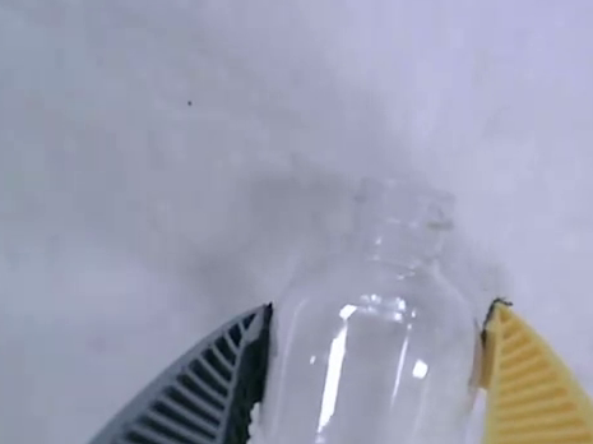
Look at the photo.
Question: Report the depth value at the spot at pixel <510, 107>. I need it in m. Leave out the unit.
Answer: 0.126

Question: Tell me the distance from the viewpoint to the spot at pixel <116, 374>. I need it in m. Leave out the unit.
Answer: 0.139

Question: How far is the spot at pixel <59, 343> away from the spot at pixel <501, 66> (m)? Leave out the unit.
Answer: 0.119

Question: depth of the spot at pixel <501, 66>
I need it in m. Leave out the unit.
Answer: 0.125

Question: Is it more than 0.06 m from the camera to the spot at pixel <551, 125>?
Answer: yes

